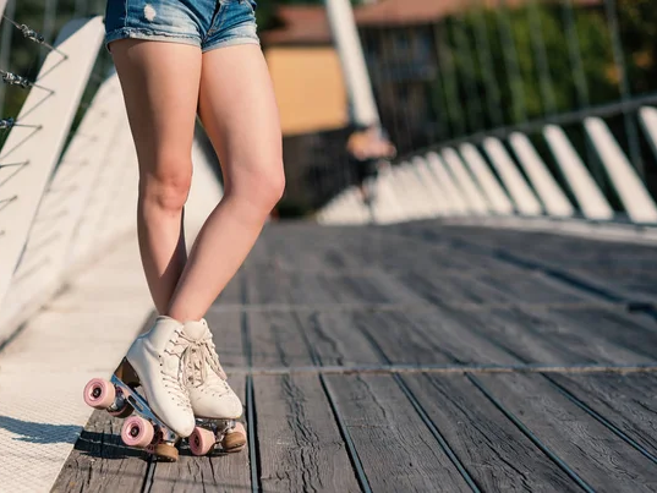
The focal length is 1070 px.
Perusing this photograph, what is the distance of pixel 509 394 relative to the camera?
1.97 meters

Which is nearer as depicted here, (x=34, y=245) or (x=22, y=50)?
(x=34, y=245)

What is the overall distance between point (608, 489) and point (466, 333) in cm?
126

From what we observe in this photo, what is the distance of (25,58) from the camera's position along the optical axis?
64.3 ft

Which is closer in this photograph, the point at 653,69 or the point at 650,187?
the point at 650,187

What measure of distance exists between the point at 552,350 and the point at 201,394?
112cm

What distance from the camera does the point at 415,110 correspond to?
33217 mm

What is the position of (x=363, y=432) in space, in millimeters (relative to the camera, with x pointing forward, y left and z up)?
(1699, -56, -295)

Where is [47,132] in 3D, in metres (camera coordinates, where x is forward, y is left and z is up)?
(2.28, 0.60, 0.24)

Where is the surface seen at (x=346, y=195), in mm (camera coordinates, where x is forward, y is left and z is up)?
(17125, -293, 821)

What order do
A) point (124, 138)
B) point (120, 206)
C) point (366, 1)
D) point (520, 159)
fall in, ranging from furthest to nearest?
point (366, 1) > point (520, 159) > point (120, 206) > point (124, 138)

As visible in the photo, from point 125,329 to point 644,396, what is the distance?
4.20 ft

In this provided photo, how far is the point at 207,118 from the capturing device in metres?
1.58

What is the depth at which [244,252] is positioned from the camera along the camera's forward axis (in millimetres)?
1571

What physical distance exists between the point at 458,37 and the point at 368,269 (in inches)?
895

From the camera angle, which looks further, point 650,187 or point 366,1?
point 366,1

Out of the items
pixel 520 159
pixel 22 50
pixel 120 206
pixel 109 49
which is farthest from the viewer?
pixel 22 50

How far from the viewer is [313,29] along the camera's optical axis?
38.2 m

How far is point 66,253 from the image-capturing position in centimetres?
335

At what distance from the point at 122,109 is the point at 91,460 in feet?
7.14

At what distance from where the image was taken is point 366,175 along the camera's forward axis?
13.2 meters

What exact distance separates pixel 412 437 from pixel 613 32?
567 centimetres

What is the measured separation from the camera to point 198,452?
1560mm
